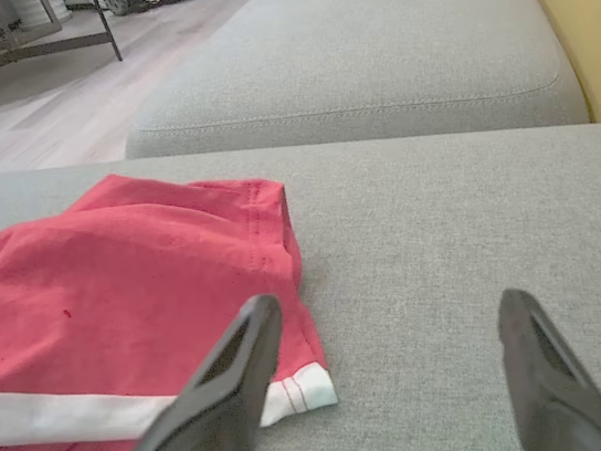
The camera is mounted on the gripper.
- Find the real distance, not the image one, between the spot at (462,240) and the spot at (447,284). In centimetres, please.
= 4
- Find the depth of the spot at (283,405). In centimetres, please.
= 22
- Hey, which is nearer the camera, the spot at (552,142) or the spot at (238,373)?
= spot at (238,373)
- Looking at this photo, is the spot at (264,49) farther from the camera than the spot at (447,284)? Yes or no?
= Yes
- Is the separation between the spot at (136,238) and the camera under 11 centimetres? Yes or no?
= No
